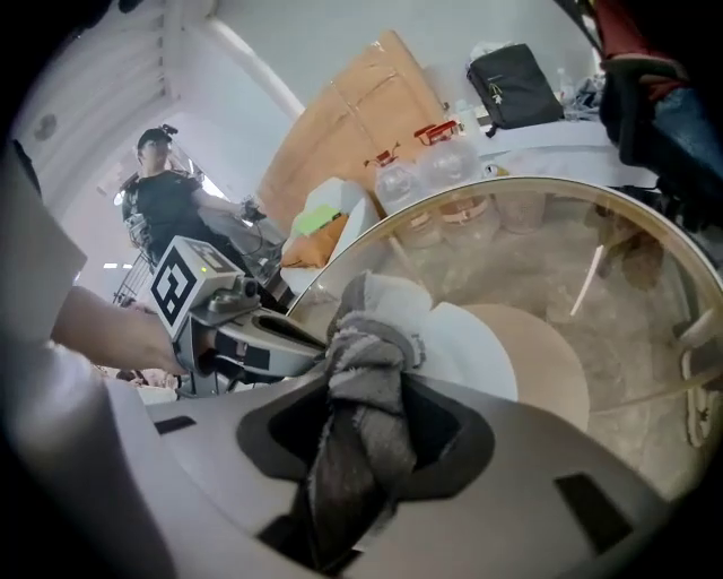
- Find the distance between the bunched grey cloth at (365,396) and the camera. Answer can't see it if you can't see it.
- Around 0.081 metres.
